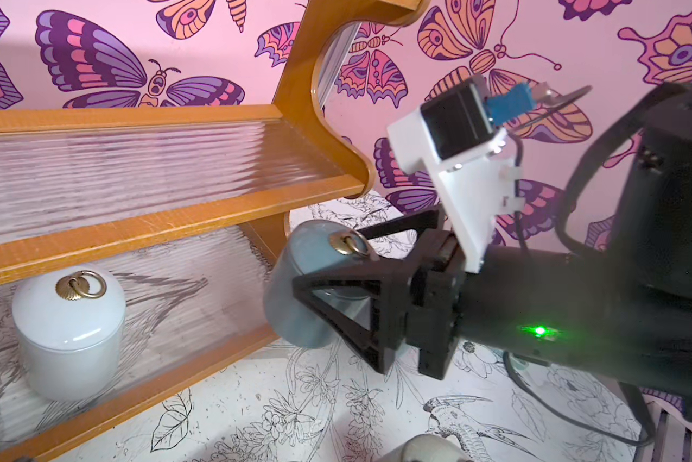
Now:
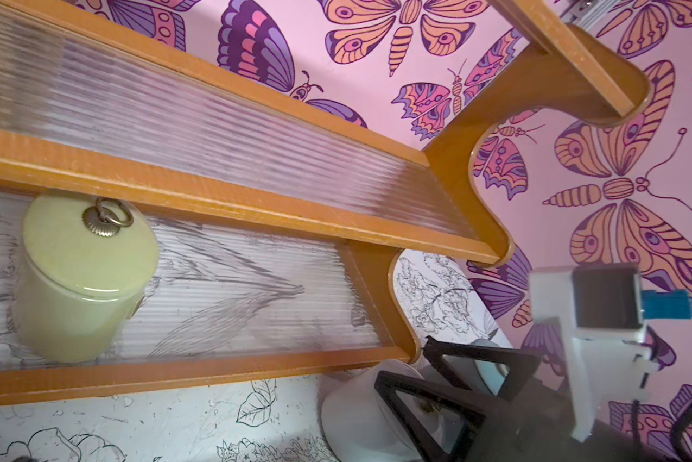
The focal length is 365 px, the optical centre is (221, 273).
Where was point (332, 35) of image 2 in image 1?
[162, 14]
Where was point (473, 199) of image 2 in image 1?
[326, 135]
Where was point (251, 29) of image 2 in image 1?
[74, 39]
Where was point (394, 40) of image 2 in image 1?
out of view
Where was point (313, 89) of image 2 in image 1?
[169, 73]
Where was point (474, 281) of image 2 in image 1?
[392, 197]
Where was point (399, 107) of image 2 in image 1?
[265, 57]
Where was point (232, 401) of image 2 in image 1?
[142, 433]
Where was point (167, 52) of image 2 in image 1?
out of view
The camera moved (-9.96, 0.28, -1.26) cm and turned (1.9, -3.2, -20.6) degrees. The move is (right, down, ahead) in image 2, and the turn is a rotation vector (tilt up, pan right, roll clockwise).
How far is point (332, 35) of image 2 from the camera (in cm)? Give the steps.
Match in image 1: (162, 14)
Lens distortion: small, but non-square pixels can throw off triangulation
Depth ≈ 54.7 cm
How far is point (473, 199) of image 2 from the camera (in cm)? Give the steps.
Match in image 1: (326, 135)
Lens distortion: small, but non-square pixels can throw off triangulation
Depth ≈ 38.6 cm
